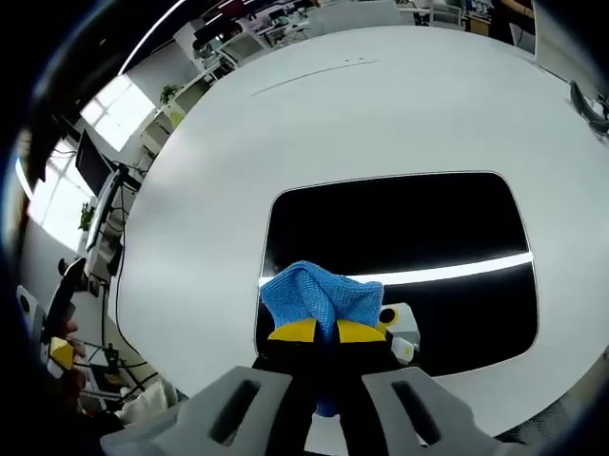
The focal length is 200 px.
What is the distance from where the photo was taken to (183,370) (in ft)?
0.50

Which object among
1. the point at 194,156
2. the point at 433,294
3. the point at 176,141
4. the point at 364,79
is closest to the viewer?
the point at 433,294

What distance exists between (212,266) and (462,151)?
0.942ft

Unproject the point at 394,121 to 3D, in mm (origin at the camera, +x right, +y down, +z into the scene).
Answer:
(91, -128, 193)

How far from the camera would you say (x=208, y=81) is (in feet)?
8.51

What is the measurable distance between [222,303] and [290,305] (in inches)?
3.89

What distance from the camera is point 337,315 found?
4.10 inches

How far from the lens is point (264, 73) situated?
460 mm

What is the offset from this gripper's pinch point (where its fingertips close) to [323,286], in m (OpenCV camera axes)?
(-0.007, -0.026, -0.024)

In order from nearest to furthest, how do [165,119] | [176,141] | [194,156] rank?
1. [194,156]
2. [176,141]
3. [165,119]

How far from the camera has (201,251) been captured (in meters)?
0.21

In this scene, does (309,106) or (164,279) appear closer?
(164,279)

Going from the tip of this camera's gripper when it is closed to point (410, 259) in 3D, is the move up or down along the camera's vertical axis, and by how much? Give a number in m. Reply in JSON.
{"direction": "up", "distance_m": 0.036}

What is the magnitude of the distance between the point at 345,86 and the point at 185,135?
1.614 feet

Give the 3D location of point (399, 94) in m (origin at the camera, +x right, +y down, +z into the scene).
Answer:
(0.117, -0.192, 0.213)

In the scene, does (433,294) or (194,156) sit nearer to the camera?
(433,294)

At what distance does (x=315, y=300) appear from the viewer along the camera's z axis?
10.3 centimetres

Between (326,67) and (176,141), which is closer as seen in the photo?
(326,67)

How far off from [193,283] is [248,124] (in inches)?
10.67

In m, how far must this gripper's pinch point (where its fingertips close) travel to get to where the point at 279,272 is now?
0.06

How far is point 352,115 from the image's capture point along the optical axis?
21.9cm

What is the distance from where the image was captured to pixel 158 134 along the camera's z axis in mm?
2792

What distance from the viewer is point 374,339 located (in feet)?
0.27

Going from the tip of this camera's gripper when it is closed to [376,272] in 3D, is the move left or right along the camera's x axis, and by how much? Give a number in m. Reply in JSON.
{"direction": "right", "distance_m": 0.031}

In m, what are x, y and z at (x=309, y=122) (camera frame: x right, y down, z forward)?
(-0.008, -0.148, 0.240)

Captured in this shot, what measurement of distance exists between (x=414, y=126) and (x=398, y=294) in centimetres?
17.7

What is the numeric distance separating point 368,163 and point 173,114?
4153 millimetres
